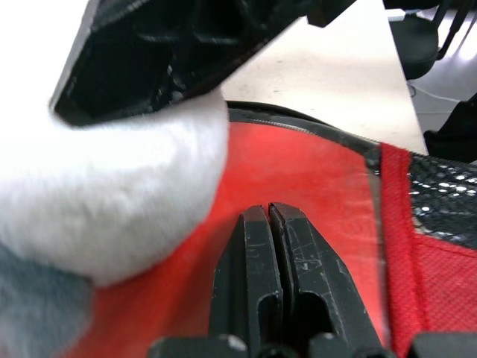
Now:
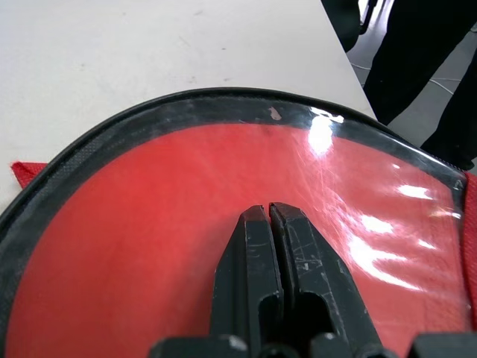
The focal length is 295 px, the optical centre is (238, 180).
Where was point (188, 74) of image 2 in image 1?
[260, 81]
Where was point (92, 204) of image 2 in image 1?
hidden
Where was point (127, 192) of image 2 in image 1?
hidden
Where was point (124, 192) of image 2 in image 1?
hidden
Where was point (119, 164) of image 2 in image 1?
hidden
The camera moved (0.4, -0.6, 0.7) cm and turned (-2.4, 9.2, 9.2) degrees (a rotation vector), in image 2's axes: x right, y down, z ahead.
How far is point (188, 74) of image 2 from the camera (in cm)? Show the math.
Same point in image 1: (260, 81)
Lens distortion: small
Without the rotation = (260, 81) rotated by (2.4, -9.2, -9.2) degrees = (195, 68)
Disparity in x = 195 - 188 = 7 px, too small to triangulate
Depth ~ 18.4 cm
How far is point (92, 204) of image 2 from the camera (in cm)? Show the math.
Same point in image 1: hidden, so can't triangulate
Depth ~ 10.6 cm
